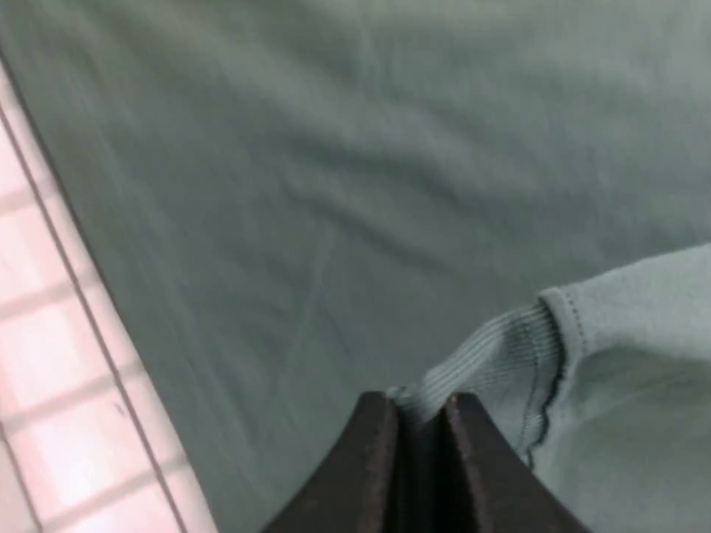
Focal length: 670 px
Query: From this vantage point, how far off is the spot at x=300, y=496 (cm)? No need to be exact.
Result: 8
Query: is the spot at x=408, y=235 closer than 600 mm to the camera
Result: Yes
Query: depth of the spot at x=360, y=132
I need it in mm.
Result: 277
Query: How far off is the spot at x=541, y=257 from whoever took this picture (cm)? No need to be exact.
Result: 27
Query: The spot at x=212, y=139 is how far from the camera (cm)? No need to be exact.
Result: 28
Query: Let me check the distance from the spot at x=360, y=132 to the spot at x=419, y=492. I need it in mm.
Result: 194
